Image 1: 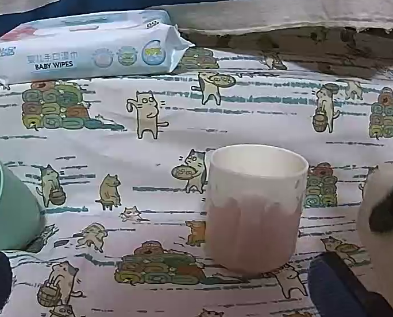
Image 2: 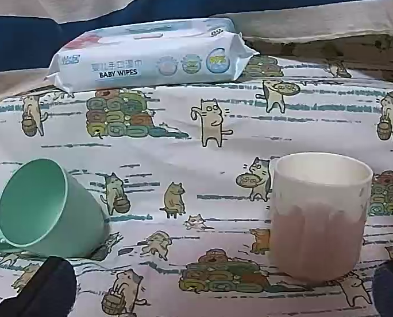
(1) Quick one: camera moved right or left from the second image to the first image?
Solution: Right
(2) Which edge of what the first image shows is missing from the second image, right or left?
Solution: Right
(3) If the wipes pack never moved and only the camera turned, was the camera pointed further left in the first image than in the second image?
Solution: No
